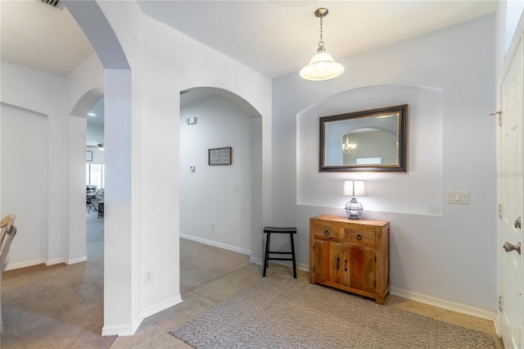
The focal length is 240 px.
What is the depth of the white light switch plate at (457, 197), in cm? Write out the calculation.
Edges: (446, 197), (469, 197)
Physical size ~ 22.0 cm
Apparent size = 469 - 446 = 23 px
Depth = focal length * physical size / apparent size = 240 * 22.0 / 23 = 229.6 cm
